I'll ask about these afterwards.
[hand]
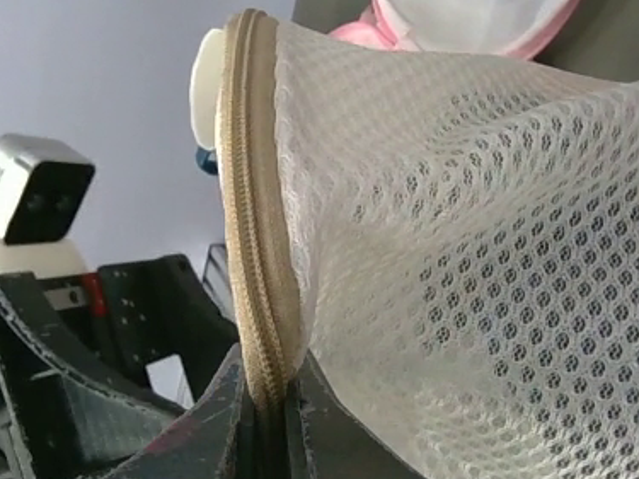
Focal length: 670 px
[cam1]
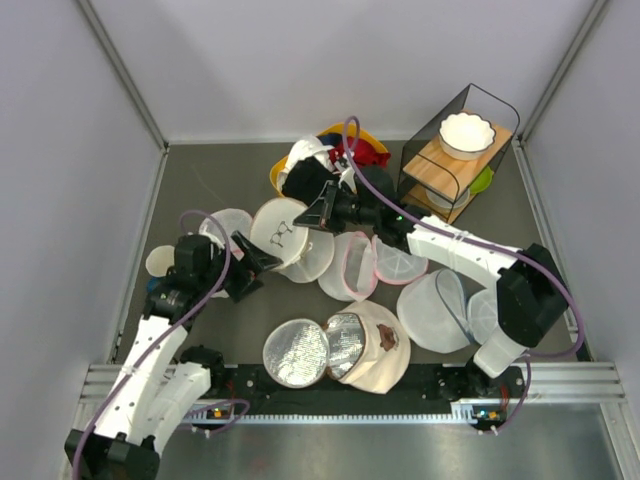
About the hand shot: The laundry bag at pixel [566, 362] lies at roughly 163 mm from the camera.
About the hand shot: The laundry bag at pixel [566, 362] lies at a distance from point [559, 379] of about 5 mm.
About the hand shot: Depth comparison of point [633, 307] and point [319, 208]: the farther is point [633, 307].
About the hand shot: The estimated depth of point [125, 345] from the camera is 289 mm.
